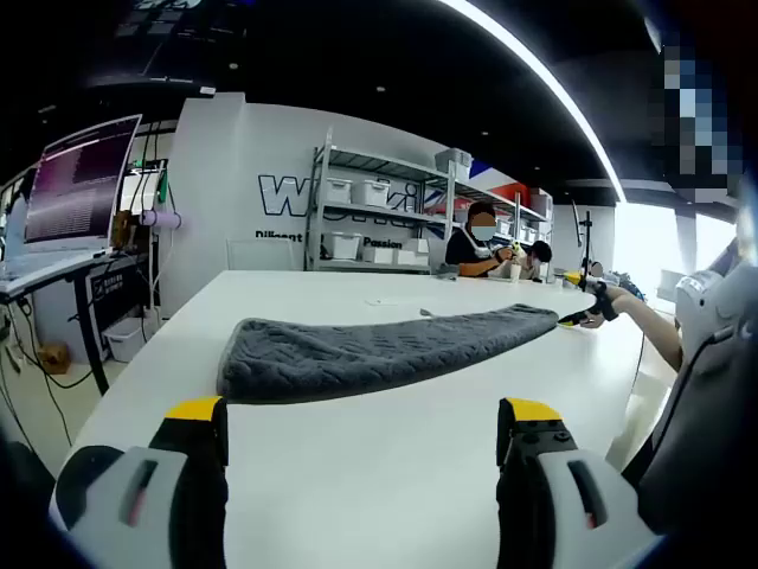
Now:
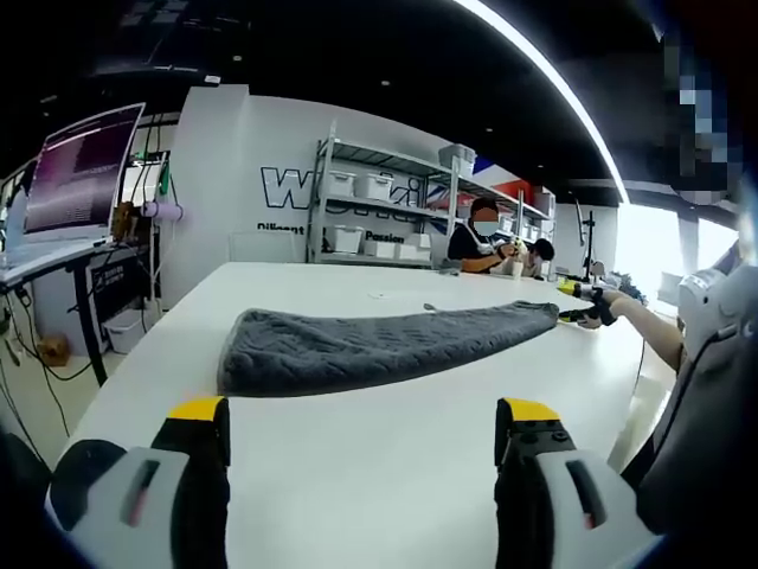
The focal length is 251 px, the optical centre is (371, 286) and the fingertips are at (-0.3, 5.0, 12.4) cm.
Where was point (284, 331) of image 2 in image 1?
[281, 340]
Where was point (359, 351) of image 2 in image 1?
[355, 359]
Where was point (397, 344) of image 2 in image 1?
[392, 351]
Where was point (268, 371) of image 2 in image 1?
[265, 379]
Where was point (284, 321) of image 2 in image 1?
[282, 330]
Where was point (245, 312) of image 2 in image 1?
[243, 321]
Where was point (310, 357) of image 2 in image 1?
[307, 365]
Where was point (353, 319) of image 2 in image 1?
[350, 327]
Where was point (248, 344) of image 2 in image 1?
[246, 353]
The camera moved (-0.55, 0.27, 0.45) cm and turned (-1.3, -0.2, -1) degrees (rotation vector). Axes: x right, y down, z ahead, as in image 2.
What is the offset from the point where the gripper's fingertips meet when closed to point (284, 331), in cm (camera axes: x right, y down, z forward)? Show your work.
Same point in image 1: (281, 340)
Lens distortion: small
Corrected for the turn = (281, 340) rotated by (1.3, 0.2, 1) degrees = (282, 332)
Disparity in x = 282 - 284 = -2 px, too small to triangulate
Depth ≈ 29.2 cm
Right of the camera ≈ -10.6 cm
Down from the camera ≈ 5.5 cm
Offset = (right, down, depth) - fingertips = (-10.6, 5.5, 29.2) - (-0.3, 5.0, 12.4) = (-10.3, 0.5, 16.8) cm
Between the fingers? no
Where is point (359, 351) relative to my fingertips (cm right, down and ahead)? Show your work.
Same point in image 1: (355, 359)
Lens distortion: small
Corrected for the turn = (355, 359) rotated by (1.3, 0.2, 1) degrees = (355, 353)
Disparity in x = 355 - 359 = -4 px, too small to triangulate
Depth ≈ 26.7 cm
Right of the camera ≈ -1.3 cm
Down from the camera ≈ 7.1 cm
Offset = (right, down, depth) - fingertips = (-1.3, 7.1, 26.7) - (-0.3, 5.0, 12.4) = (-1.0, 2.1, 14.3) cm
Between the fingers? no
